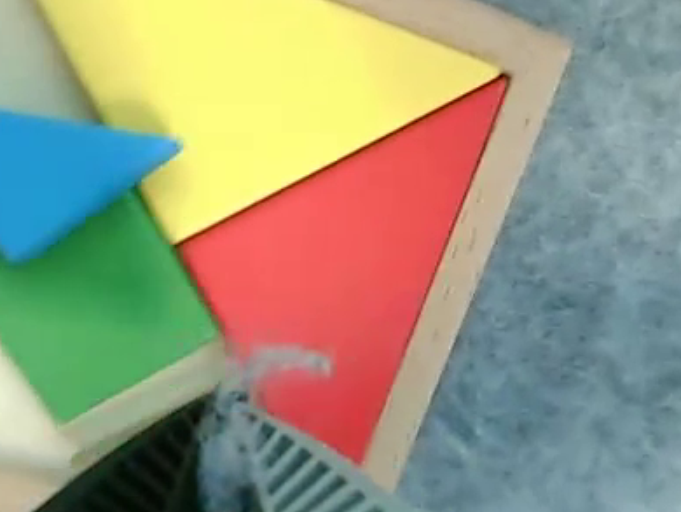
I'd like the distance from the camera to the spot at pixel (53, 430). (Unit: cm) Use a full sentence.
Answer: Seen from the camera, the spot at pixel (53, 430) lies at a depth of 14.9 centimetres.
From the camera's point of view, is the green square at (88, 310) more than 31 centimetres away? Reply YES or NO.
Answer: NO
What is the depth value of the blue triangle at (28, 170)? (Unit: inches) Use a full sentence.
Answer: From the lens, the blue triangle at (28, 170) is about 5.0 inches away.
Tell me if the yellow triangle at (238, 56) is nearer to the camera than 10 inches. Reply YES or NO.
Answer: YES
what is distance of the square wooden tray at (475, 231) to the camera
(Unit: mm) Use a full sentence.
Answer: The distance between the lens and the square wooden tray at (475, 231) is 158 millimetres.
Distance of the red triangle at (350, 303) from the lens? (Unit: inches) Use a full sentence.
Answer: From the lens, the red triangle at (350, 303) is about 6.0 inches away.
